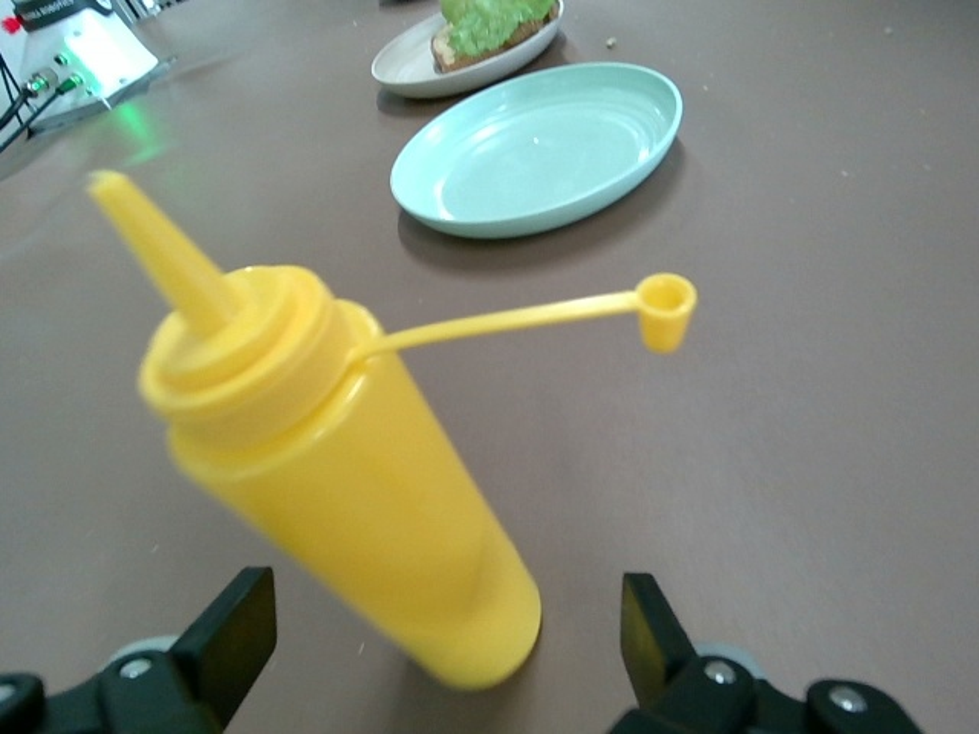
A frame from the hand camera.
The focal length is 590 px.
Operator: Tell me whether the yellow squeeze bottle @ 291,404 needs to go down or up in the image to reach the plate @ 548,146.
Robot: up
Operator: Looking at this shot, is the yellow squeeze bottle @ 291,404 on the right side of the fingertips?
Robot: no
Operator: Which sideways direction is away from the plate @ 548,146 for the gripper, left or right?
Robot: left
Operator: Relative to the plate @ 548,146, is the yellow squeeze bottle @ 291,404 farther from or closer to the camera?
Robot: closer
